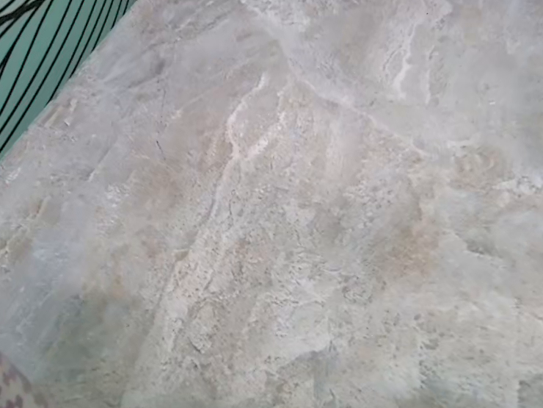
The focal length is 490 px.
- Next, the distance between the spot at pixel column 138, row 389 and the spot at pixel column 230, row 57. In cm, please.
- 21 centimeters
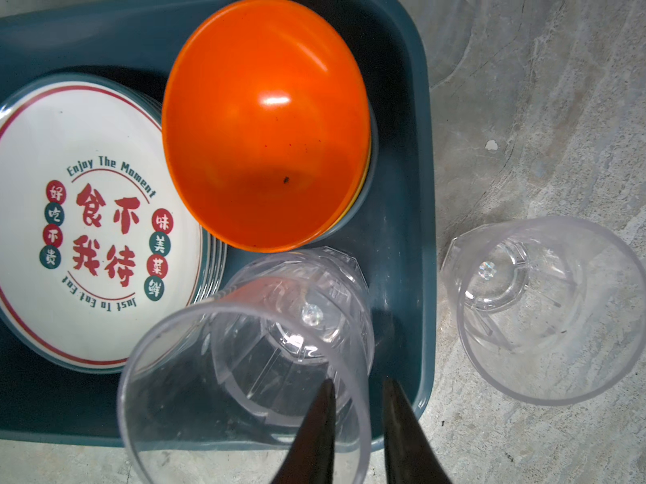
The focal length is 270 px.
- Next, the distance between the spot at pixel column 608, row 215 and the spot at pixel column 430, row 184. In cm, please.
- 16 centimeters
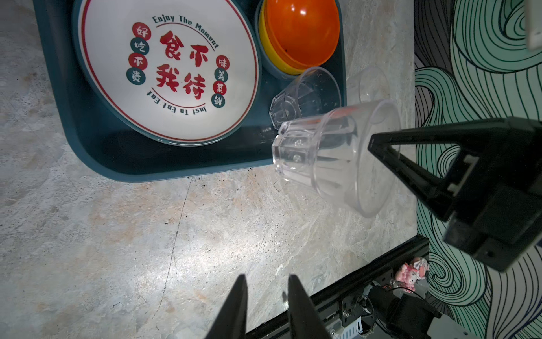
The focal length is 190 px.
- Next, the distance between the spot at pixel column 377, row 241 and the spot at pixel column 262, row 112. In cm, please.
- 44 centimeters
